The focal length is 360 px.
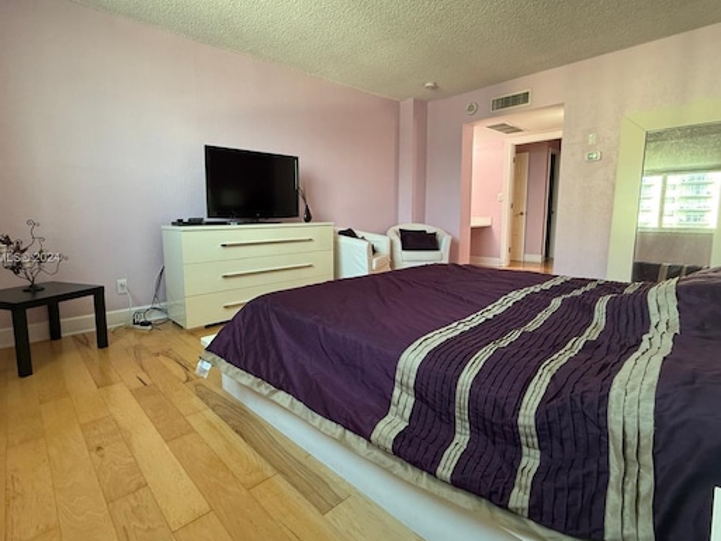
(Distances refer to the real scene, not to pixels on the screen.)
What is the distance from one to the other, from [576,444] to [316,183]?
3.55 meters

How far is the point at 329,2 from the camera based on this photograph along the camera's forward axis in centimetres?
239

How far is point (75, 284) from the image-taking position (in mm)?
2235

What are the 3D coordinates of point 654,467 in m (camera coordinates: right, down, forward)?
(0.49, 0.33, 0.67)

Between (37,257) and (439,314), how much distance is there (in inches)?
93.9

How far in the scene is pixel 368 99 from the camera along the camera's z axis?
4.30m

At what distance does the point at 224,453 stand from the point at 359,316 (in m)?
0.72

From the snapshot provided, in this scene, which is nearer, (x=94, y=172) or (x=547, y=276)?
(x=547, y=276)

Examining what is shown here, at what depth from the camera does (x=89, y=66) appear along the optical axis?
2.34m

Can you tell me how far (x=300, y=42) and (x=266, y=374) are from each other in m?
2.85

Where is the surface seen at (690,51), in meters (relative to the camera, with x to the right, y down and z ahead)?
(2.62, -1.77, 3.06)

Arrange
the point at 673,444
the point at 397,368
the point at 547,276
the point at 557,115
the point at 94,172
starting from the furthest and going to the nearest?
the point at 557,115, the point at 94,172, the point at 547,276, the point at 397,368, the point at 673,444

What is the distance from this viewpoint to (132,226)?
2.64 metres

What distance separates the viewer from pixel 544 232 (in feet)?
21.9

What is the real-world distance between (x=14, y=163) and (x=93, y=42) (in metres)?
1.02

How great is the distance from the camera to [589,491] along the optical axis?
72 cm

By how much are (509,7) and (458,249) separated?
2728 mm

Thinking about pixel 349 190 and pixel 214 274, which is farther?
pixel 349 190

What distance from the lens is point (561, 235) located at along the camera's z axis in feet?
12.8

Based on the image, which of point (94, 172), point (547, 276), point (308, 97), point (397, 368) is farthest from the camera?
point (308, 97)

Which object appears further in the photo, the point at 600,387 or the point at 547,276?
the point at 547,276

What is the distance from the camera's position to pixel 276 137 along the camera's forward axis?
3438 millimetres

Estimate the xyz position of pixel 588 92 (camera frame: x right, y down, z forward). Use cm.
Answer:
(214, -171, 356)
